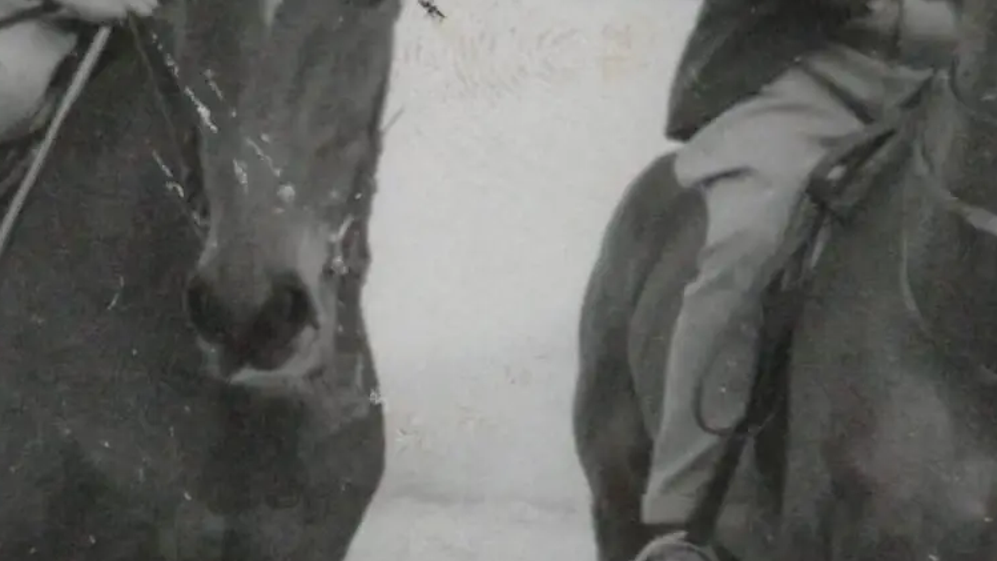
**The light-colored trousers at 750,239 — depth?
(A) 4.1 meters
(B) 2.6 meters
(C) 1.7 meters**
B

